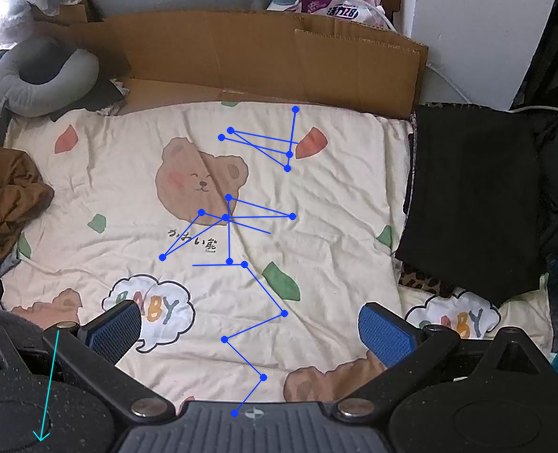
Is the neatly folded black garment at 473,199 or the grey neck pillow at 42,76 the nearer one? The neatly folded black garment.
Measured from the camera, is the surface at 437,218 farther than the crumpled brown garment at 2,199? No.
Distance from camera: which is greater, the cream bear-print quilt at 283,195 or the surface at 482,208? The cream bear-print quilt at 283,195.
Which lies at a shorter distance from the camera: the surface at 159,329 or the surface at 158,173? The surface at 159,329.
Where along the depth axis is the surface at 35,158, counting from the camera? 685 mm.
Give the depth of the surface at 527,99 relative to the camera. 684 mm.
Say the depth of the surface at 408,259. 513 mm.
